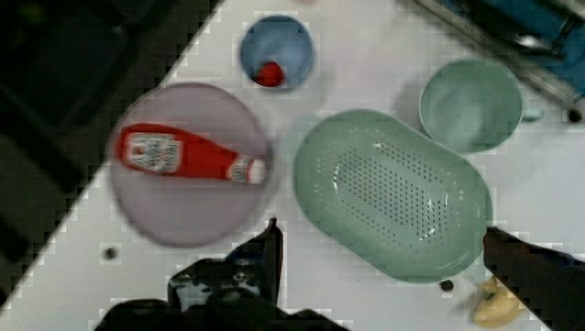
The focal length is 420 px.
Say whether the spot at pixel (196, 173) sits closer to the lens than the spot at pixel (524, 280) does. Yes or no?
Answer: No.
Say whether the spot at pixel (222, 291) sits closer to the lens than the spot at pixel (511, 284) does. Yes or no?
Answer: Yes.
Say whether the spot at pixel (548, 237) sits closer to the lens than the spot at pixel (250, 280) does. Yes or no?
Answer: No.
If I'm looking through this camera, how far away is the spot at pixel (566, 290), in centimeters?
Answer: Roughly 12.1 centimetres.
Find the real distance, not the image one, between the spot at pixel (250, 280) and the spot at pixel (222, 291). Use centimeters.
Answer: Roughly 0.9 centimetres.
